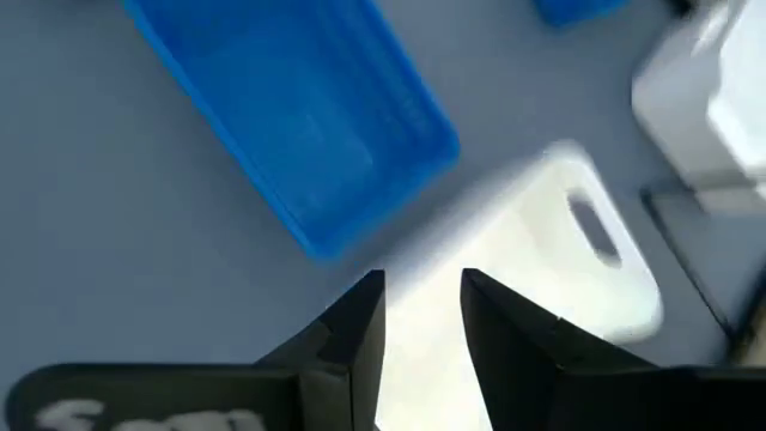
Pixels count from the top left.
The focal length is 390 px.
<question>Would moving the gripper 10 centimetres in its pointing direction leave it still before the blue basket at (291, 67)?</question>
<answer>yes</answer>
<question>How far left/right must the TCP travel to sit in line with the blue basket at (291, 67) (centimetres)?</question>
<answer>7.3 centimetres left</answer>
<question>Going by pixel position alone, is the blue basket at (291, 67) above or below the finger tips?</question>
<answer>above</answer>
